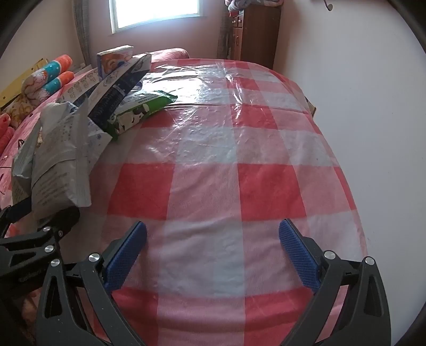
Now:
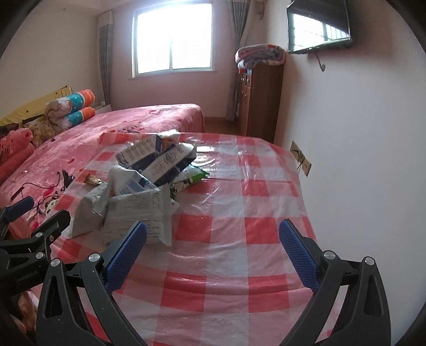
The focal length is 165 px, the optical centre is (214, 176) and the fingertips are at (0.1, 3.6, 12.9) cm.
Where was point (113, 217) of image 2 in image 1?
[34, 175]
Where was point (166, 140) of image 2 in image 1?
[109, 58]
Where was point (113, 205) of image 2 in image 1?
[34, 158]
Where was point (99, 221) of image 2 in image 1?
[27, 188]
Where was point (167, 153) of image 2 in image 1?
[109, 75]
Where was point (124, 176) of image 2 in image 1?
[55, 114]
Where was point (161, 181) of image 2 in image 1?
[98, 115]
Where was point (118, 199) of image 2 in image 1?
[39, 148]
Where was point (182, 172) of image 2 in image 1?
[130, 96]
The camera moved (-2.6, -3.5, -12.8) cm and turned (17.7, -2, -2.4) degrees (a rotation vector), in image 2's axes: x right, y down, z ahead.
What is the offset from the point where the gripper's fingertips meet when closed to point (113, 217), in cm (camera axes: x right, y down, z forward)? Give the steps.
Match in image 1: (34, 175)
Lens distortion: too large to triangulate
Depth ~ 22.5 cm
Right of the camera ~ -16.4 cm
Down from the camera ~ 6.6 cm
Offset = (right, down, depth) - fingertips = (-16.4, 6.6, 22.5) - (0.1, 3.6, 12.9) = (-16.5, 3.0, 9.6) cm
Between the fingers? no
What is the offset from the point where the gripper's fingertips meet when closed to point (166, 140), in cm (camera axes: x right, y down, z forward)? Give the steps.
Match in image 1: (109, 58)
Lens distortion: too large to triangulate
Depth ~ 32.5 cm
Right of the camera ~ -10.0 cm
Down from the camera ~ -7.4 cm
Offset = (right, down, depth) - fingertips = (-10.0, -7.4, 32.5) - (0.1, 3.6, 12.9) = (-10.1, -11.0, 19.6) cm
Between the fingers? no
